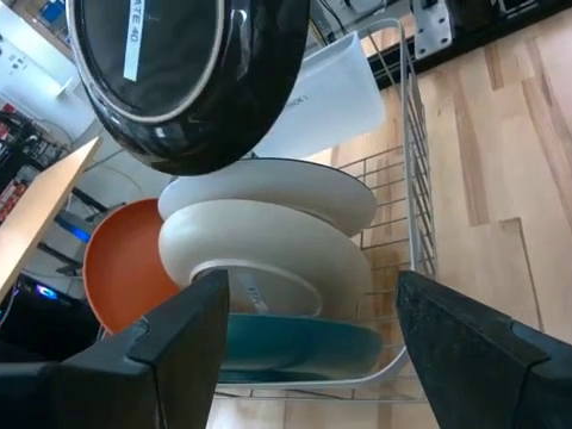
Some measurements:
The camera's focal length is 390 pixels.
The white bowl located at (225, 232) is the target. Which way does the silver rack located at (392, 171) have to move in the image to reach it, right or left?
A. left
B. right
A
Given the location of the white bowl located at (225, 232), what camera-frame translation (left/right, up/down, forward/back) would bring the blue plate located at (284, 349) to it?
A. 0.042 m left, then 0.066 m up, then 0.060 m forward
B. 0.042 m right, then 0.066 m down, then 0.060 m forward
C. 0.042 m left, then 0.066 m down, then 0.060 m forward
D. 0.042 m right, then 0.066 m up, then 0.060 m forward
A
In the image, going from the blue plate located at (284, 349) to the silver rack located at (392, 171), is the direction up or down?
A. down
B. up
B
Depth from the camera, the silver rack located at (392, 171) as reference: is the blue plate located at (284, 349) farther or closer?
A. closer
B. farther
A
